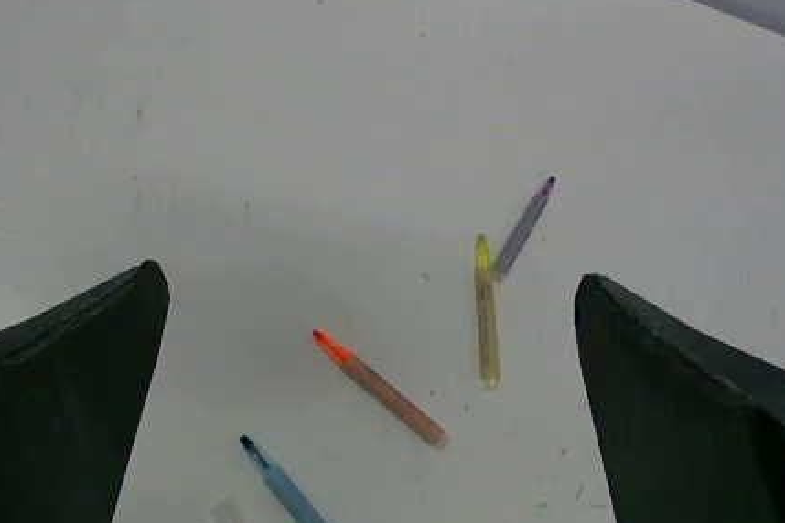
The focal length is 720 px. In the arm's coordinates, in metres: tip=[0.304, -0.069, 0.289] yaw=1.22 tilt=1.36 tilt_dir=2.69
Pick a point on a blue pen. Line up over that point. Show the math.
Blue pen: at (304, 514)
Spot straight below the gripper: (157, 441)
Gap right in the picture: about 0.083 m
Gap up in the picture: about -0.032 m
Picture right, in the arm's axes = (cos(yaw), sin(yaw)) = (cos(1.22), sin(1.22)) = (0.344, 0.939)
Picture up, in the arm's axes = (-sin(yaw), cos(yaw)) = (-0.939, 0.344)
Move = gap right * picture right + gap up * picture up = 0.083 * (0.344, 0.939) + (-0.032) * (-0.939, 0.344) = (0.059, 0.067) m
New position = tip + move = (0.304, -0.069) + (0.059, 0.067) = (0.363, -0.002) m
Length of the move = sqrt(0.059^2 + 0.067^2) = 0.089 m
Lined up before moving (within 0.02 m)? 0.089 >= 0.02, so no
